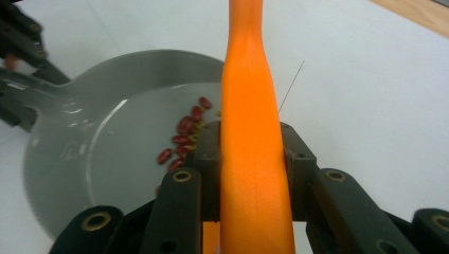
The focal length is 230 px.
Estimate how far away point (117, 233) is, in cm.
5.4
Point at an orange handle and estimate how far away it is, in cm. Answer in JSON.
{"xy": [256, 225], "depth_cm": 6.9}
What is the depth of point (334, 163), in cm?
18.1
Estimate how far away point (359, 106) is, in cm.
20.9
